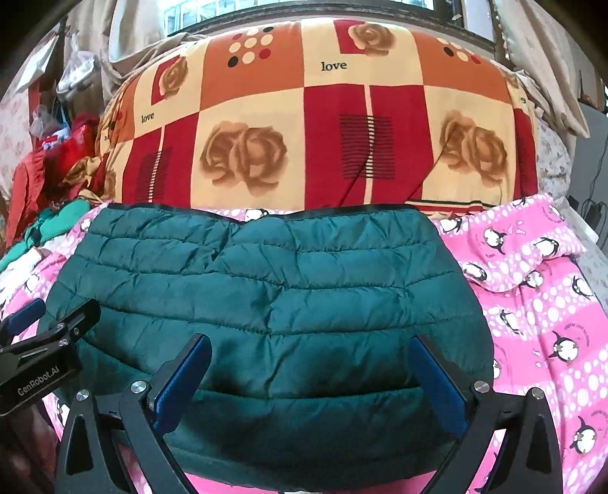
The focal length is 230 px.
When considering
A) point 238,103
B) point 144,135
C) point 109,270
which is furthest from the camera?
point 144,135

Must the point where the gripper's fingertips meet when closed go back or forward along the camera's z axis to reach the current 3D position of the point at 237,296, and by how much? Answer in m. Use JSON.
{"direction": "forward", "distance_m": 0.026}

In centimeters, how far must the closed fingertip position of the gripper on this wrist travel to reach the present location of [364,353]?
3.7

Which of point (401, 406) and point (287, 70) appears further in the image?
point (287, 70)

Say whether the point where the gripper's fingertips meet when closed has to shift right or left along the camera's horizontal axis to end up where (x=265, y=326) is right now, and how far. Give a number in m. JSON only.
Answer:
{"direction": "left", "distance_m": 0.027}

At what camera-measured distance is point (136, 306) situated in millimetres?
148

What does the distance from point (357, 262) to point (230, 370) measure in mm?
132

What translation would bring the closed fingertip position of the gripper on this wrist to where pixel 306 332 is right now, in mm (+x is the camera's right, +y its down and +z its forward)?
(-1, 3, 16)

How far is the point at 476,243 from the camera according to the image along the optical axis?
1.111 ft

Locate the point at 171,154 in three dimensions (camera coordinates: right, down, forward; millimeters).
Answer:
(-338, -289, 470)

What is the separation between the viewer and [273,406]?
0.374 ft

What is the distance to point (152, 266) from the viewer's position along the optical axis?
17.7 cm

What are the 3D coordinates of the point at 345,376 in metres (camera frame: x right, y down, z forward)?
(0.023, 0.062, 0.124)

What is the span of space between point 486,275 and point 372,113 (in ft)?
1.216

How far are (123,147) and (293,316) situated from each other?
0.761 metres

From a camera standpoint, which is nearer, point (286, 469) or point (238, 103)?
point (286, 469)

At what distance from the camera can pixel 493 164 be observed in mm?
361

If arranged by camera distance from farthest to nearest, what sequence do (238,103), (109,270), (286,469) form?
(238,103), (109,270), (286,469)

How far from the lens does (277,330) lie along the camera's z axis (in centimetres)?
14.6

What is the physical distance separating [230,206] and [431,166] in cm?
42.2

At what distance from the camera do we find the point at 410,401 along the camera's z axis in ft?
0.375

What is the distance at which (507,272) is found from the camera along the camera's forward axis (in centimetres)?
29.0

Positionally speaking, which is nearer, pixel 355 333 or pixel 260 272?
pixel 355 333

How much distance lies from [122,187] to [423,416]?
30.83 inches

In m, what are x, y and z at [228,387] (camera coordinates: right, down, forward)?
(-0.045, 0.068, 0.119)

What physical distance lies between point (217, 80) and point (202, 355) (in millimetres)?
598

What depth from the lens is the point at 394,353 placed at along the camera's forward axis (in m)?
0.132
